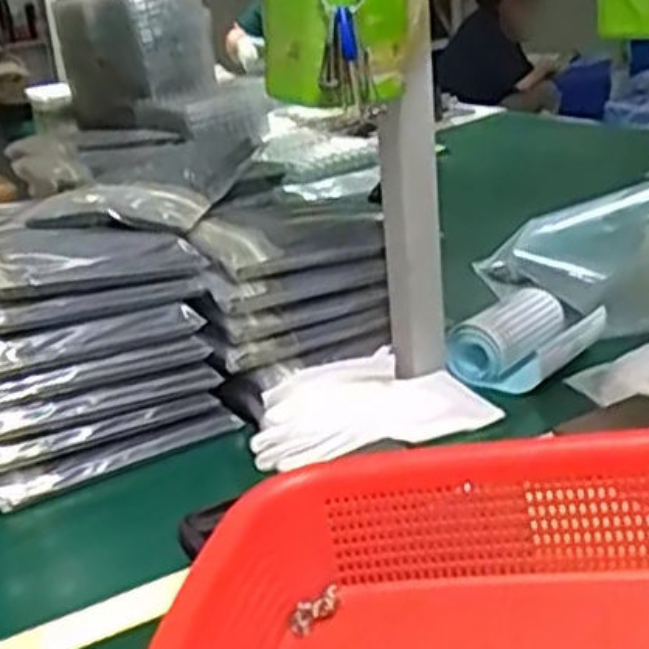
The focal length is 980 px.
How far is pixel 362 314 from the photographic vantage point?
2.565 ft

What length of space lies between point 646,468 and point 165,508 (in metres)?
0.373

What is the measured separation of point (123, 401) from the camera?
0.701 meters

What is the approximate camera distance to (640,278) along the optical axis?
33.72 inches

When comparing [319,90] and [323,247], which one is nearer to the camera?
[319,90]

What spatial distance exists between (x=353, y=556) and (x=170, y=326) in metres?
0.257

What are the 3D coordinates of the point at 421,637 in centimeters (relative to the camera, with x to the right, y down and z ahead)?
(4.8, 15.8, 50.2)

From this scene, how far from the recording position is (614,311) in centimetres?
86.0

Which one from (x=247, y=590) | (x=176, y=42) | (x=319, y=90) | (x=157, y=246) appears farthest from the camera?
(x=176, y=42)

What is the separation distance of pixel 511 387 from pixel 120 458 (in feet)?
1.012

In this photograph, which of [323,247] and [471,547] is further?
[323,247]

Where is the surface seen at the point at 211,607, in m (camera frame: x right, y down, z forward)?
(-0.052, 0.130, 0.449)

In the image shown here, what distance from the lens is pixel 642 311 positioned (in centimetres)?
86.3

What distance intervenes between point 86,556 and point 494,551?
32.6 centimetres

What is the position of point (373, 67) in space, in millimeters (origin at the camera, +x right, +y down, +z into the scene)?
(31, -167, 642)

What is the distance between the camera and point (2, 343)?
651mm

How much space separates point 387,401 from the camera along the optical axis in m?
0.747

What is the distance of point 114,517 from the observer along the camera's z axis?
708mm

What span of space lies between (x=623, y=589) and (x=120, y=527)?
371mm

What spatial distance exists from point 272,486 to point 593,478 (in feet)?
0.522

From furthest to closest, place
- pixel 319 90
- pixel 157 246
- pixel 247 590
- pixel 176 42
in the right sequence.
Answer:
pixel 176 42 > pixel 157 246 > pixel 319 90 > pixel 247 590

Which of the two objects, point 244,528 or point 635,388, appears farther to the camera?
point 635,388

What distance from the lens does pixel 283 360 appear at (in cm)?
75.5
